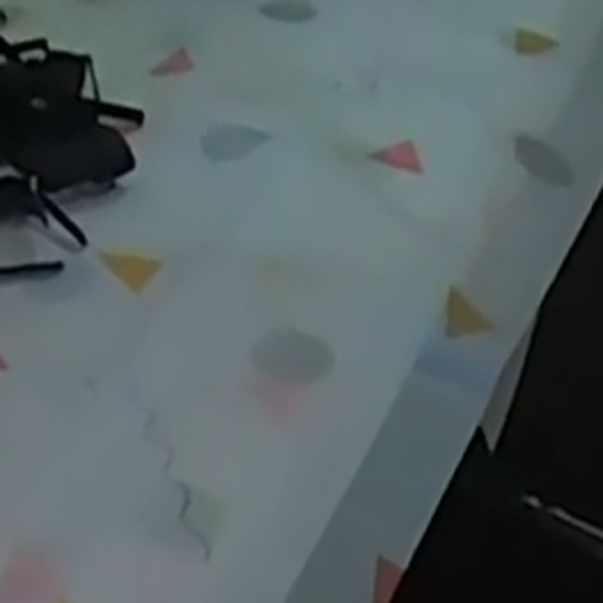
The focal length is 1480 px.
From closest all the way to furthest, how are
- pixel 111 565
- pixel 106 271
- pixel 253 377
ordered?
pixel 111 565 → pixel 253 377 → pixel 106 271

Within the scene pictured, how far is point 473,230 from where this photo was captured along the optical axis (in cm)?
63.6

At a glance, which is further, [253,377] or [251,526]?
[253,377]

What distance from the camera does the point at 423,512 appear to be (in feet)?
1.661

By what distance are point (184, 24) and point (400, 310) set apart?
252 millimetres

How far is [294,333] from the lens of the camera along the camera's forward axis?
1.822 ft

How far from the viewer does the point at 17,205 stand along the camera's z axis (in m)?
0.624

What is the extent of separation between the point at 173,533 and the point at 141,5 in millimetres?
365

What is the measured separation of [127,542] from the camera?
47.9cm

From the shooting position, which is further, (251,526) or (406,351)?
(406,351)

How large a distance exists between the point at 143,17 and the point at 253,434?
0.317 meters

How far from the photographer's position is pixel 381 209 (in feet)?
2.066

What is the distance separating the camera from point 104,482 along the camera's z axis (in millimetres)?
505

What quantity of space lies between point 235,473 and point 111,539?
47mm

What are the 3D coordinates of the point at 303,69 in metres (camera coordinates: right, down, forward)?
(0.001, -0.112, 0.720)

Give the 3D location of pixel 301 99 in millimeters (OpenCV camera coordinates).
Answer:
(0, -94, 694)

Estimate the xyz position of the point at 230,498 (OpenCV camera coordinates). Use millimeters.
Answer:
(-24, 65, 487)

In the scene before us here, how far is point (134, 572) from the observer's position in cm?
46.7

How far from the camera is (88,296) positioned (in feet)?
1.930

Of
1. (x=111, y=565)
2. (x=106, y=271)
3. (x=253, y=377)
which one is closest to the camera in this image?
(x=111, y=565)

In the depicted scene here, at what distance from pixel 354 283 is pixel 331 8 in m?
0.241

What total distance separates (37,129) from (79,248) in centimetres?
8.4
